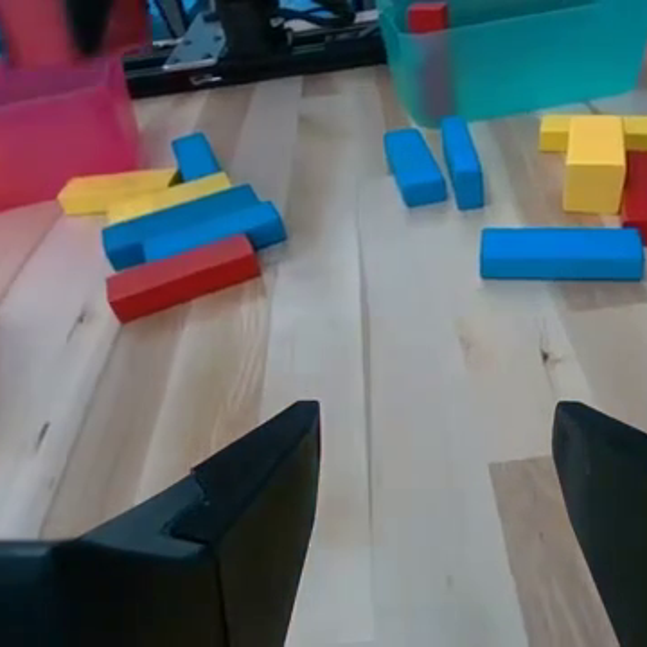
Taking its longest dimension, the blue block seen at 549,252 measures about 0.073m.
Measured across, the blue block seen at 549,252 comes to 0.025m.
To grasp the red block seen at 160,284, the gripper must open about 0.024m.
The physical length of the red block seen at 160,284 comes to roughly 0.075m.
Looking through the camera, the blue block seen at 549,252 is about 0.275m away.
